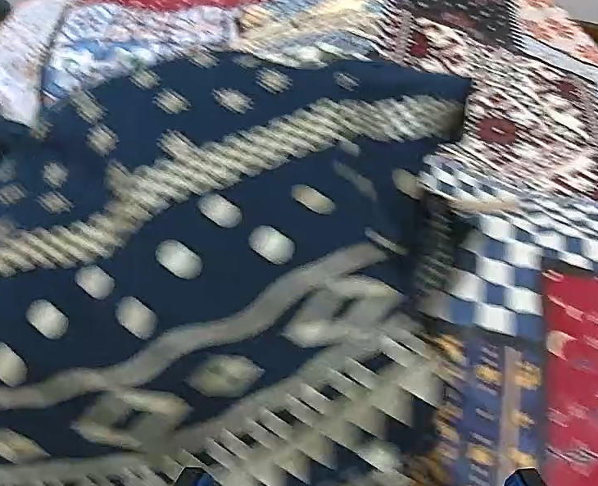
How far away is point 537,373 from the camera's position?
0.18m

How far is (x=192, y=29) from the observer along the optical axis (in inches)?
20.64

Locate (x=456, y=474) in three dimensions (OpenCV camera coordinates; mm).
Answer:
(56, 81, 159)

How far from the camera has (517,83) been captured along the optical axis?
41.6 centimetres

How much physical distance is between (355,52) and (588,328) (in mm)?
292

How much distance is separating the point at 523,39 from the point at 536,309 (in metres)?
0.38

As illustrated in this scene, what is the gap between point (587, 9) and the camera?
1.09m

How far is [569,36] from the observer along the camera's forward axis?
0.51m

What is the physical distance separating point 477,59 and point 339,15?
0.13 m

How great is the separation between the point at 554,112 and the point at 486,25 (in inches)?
5.45

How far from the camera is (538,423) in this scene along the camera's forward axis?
168mm

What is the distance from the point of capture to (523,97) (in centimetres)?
40.5

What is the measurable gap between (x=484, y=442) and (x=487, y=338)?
0.05m

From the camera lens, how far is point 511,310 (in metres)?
0.21

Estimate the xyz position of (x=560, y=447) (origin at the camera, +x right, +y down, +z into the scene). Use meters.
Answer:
(0.098, 0.073, 0.158)

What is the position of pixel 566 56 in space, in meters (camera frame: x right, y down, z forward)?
(0.278, -0.218, 0.470)

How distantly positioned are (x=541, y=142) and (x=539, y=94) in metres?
0.07

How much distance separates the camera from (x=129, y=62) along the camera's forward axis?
1.625ft
